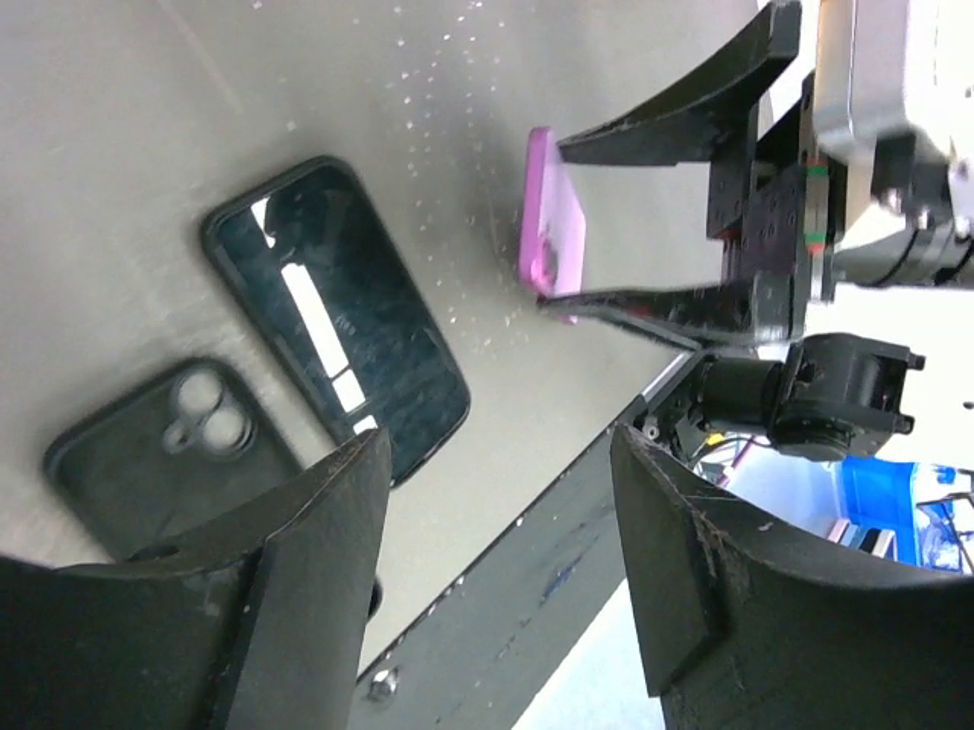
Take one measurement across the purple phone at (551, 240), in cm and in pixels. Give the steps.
True size ≈ 6.6 cm
Edges: (548, 296), (558, 153)
Apparent size = √((558 - 548)² + (296 - 153)²) = 143 px
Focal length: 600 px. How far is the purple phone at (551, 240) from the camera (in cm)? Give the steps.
Depth = focal length × true size / apparent size = 600 × 6.6 / 143 = 27.7 cm
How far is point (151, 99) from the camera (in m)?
0.219
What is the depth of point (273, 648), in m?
0.076
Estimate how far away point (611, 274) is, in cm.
42.5
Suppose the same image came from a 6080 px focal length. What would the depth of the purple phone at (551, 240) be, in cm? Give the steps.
Depth = focal length × true size / apparent size = 6080 × 6.6 / 143 = 280.6 cm
